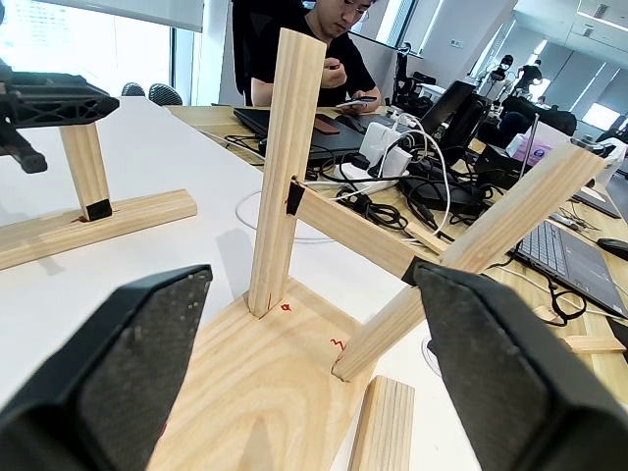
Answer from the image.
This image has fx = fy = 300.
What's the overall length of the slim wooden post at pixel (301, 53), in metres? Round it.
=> 0.20 metres
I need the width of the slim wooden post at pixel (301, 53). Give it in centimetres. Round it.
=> 3 centimetres
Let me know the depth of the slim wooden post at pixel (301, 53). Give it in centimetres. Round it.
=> 18 centimetres
